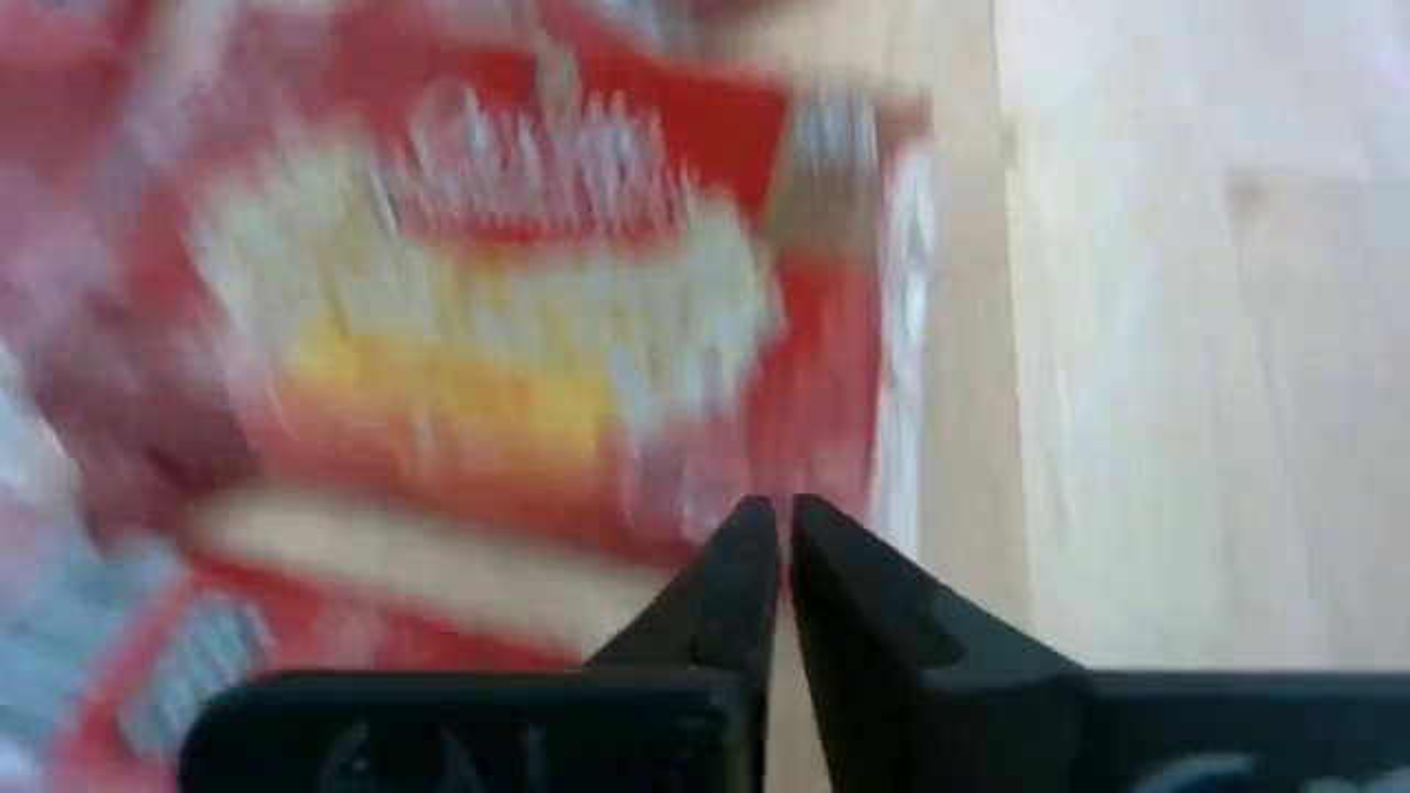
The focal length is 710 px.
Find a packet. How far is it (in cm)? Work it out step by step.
Pixel: (560, 261)
Edge pixels: (139, 227), (913, 352)
Span in the image = √((913 − 139)² + (352 − 227)²) = 784 px
Physical span ≈ 17.4 cm
Distance = focal length × physical span ÷ span in the image = 710 × 17.4 ÷ 784 = 15.8 cm
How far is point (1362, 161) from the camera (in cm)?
15.6
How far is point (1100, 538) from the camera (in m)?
0.13
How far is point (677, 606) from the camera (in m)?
0.07
